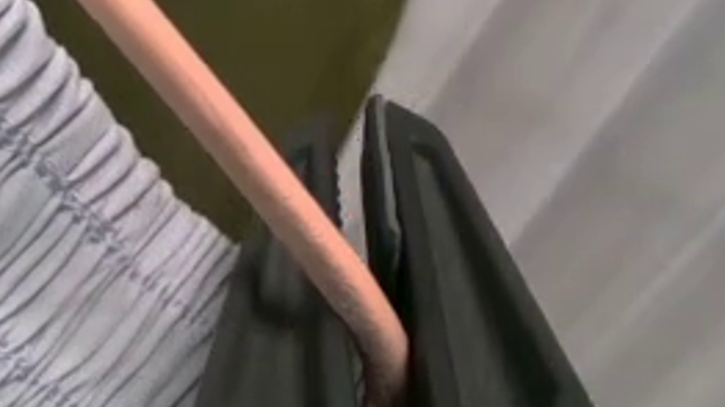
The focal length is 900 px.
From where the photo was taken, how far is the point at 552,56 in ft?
3.40

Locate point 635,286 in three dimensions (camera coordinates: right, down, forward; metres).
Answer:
(0.338, 0.102, 1.167)

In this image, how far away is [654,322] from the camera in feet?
3.90

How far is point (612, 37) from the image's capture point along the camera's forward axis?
1015 mm

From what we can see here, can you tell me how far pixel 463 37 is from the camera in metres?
1.03

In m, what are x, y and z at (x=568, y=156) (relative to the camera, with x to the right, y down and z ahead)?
(0.239, -0.058, 1.080)

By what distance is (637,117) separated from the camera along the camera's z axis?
1.05 m

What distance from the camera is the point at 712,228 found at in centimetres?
111.2

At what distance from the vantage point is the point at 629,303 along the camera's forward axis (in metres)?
1.18

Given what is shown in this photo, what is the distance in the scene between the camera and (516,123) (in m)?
1.08

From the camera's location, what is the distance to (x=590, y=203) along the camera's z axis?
1.12 meters
